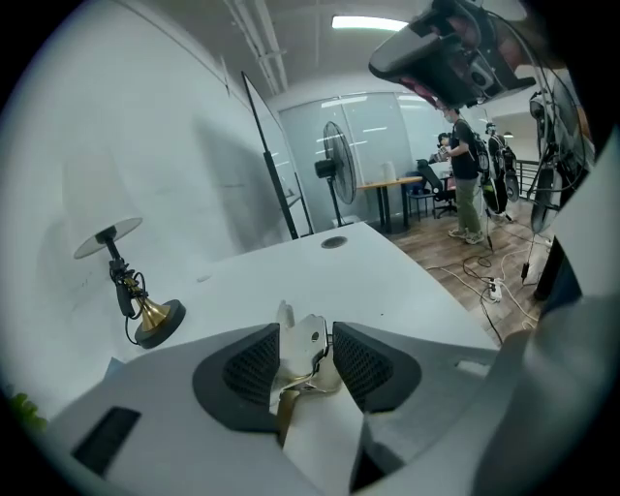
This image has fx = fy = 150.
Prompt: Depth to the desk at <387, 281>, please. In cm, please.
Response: The camera is 19.6 centimeters from the desk at <387, 281>.

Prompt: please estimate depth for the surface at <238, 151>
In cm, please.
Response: That's 99.4 centimeters.

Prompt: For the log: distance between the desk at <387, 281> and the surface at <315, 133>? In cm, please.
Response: Around 285.3 centimeters.

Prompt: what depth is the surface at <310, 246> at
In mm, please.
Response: Looks like 399 millimeters.

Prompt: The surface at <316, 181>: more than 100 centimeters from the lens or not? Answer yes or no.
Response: Yes

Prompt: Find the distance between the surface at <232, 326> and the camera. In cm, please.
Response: It's roughly 19.0 centimeters from the lens.

